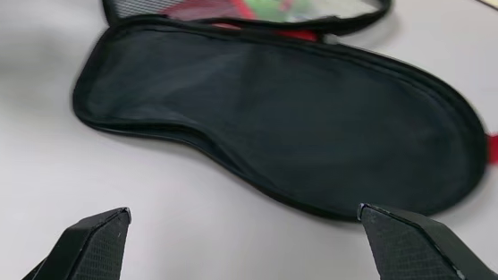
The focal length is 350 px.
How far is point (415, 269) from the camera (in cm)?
7.6
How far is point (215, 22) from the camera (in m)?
0.308
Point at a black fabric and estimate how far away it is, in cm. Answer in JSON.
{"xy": [258, 107], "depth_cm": 24.2}
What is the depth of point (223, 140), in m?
0.214
